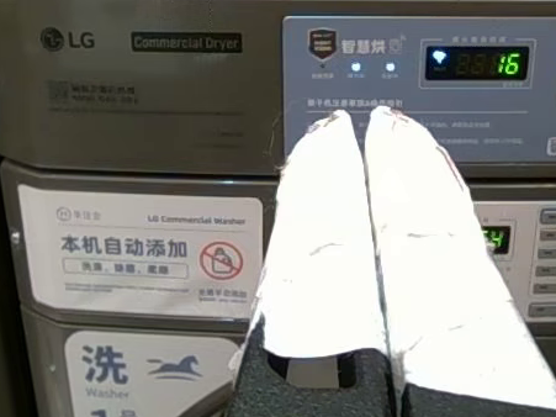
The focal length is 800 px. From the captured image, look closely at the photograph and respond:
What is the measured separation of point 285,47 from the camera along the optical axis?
54.2cm

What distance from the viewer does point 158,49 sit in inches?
21.74

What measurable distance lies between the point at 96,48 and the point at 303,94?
0.483 feet

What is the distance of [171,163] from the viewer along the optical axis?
0.59 metres

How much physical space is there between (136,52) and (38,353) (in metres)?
0.29

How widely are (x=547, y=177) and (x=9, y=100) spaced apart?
1.299 feet

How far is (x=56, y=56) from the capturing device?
56.4 cm

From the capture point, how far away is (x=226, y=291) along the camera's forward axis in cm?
63.1

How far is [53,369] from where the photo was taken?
0.69m

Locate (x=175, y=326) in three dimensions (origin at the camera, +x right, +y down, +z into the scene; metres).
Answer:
(-0.081, 0.093, 0.650)

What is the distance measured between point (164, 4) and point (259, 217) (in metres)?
0.17

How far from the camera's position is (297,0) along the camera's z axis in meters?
0.53

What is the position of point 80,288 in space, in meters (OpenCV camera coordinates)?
(-0.156, 0.062, 0.646)

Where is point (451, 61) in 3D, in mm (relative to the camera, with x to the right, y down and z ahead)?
(118, -100, 537)

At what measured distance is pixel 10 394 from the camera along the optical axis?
2.472 ft

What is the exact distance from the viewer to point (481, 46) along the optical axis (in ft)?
1.74

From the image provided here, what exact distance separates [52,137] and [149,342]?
18.4 cm

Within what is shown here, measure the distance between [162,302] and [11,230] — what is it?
0.446 feet
